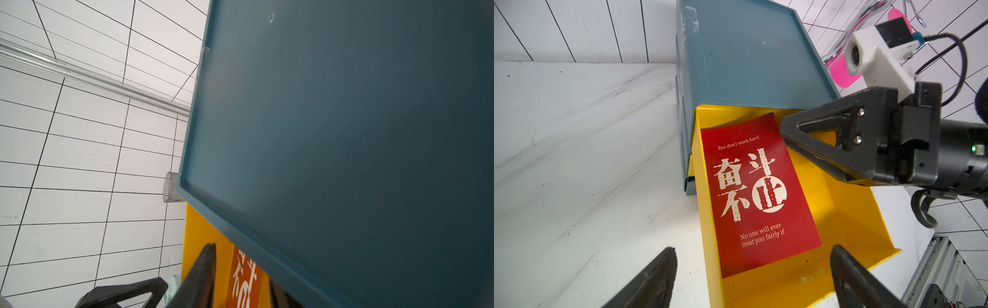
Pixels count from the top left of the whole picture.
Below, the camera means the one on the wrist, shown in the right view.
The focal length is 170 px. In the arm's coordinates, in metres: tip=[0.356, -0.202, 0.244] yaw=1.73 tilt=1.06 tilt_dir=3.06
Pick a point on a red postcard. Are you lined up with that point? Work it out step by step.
Red postcard: pixel (758, 192)
Going straight down, the gripper lands at: (727, 255)
Error right in the image ≈ 0.021 m
Error up in the image ≈ 0.044 m
Image right, in the arm's axes = (cos(yaw), sin(yaw)) = (cos(1.73), sin(1.73)) = (-0.159, 0.987)
Image up, in the arm's axes = (-sin(yaw), cos(yaw)) = (-0.987, -0.159)
Move = error right × image right + error up × image up = 0.021 × (-0.159, 0.987) + 0.044 × (-0.987, -0.159) = (-0.047, 0.014) m
Target = tip + move = (0.356, -0.202) + (-0.047, 0.014) = (0.309, -0.188) m
Length of the move = √((-0.047)² + 0.014²) = 0.049 m
Lined up (within 0.02 m)? 0.049 ≥ 0.02, so no
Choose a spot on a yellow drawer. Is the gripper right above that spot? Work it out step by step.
Yellow drawer: pixel (841, 213)
Going straight down, the gripper lands at: (727, 255)
Error right in the image ≈ 0.155 m
Error up in the image ≈ 0.047 m
Image right, in the arm's axes = (cos(yaw), sin(yaw)) = (cos(1.73), sin(1.73)) = (-0.159, 0.987)
Image up, in the arm's axes = (-sin(yaw), cos(yaw)) = (-0.987, -0.159)
Move = error right × image right + error up × image up = 0.155 × (-0.159, 0.987) + 0.047 × (-0.987, -0.159) = (-0.071, 0.146) m
Target = tip + move = (0.356, -0.202) + (-0.071, 0.146) = (0.285, -0.056) m
Length of the move = √((-0.071)² + 0.146²) = 0.162 m
Lined up (within 0.02 m)? 0.162 ≥ 0.02, so no
